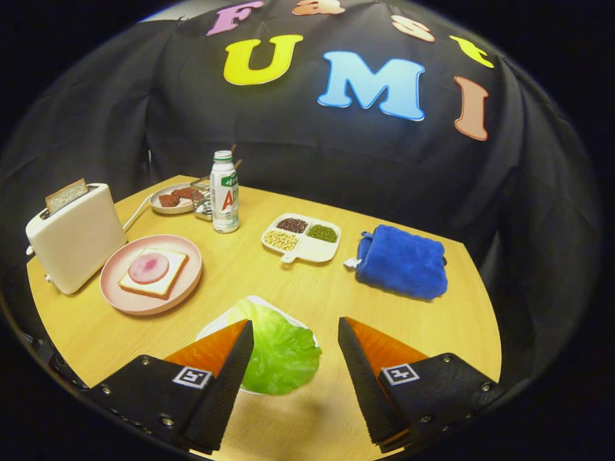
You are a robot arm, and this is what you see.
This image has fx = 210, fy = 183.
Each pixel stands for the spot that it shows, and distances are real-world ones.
Question: Measure the straight-line distance from the spot at (378, 378) to the spot at (261, 223). A rough figure will do. Reply in plain English.
Answer: That's roughly 478 millimetres.

Question: Tell me if the spot at (268, 258) is beyond 200 millimetres from the camera.
Answer: Yes

Question: please estimate depth for the spot at (378, 378)
A rough figure will do. Reply in plain English.
Answer: 59 millimetres or so.

Question: Depth of the spot at (261, 223) from the viewer? A rough figure will do. Reply in plain English.
Answer: 508 millimetres or so.

Question: how far away is the spot at (152, 339) from the camera in this shot
A rough figure will do. Reply in plain English.
Answer: Roughly 189 millimetres from the viewpoint.

Question: Tell me the distance between the camera and the spot at (289, 185). A rough figure will do. Reply in plain English.
Answer: I'd say 735 millimetres.

Question: Is the gap between the camera and the spot at (382, 318) smaller than 600 millimetres?
Answer: Yes

Question: The spot at (382, 318) from the spot at (307, 324), distance? A rough figure will do. Reply in plain English.
Answer: About 122 millimetres, straight-line.

